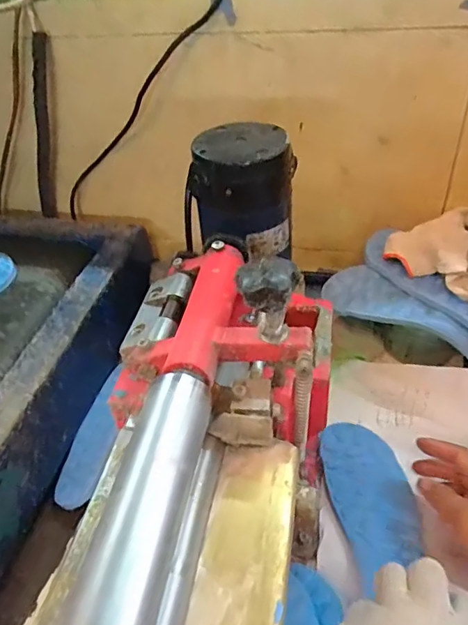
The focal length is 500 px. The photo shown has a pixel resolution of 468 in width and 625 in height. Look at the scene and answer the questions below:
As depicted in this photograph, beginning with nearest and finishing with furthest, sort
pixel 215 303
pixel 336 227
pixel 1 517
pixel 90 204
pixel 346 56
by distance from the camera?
pixel 215 303
pixel 1 517
pixel 346 56
pixel 336 227
pixel 90 204

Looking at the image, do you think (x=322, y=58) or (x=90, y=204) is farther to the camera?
(x=90, y=204)

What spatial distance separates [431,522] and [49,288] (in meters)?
0.506

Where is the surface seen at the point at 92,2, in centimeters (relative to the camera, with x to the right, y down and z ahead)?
(-15.2, -33.5, 54.8)

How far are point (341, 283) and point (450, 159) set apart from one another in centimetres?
17.9

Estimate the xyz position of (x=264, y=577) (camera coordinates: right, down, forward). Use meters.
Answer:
(0.016, 0.139, 0.261)

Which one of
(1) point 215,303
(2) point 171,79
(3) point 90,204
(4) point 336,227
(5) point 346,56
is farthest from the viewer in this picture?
(3) point 90,204

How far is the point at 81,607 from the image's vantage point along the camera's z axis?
0.209 metres

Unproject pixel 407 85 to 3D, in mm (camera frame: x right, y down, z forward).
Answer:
(179, -234, 519)

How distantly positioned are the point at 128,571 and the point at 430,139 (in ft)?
1.695

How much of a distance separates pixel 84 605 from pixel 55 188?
615mm

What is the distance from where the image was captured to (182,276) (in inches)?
16.02

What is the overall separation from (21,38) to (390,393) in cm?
58.5

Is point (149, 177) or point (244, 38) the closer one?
point (244, 38)

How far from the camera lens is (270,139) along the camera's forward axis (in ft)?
1.458

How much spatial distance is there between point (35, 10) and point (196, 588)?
604mm

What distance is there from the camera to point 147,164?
0.667 meters

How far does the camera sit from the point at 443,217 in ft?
1.930

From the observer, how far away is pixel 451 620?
30.9 centimetres

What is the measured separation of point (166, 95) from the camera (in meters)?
0.592

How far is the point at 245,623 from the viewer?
0.808ft

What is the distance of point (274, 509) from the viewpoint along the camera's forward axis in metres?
0.288
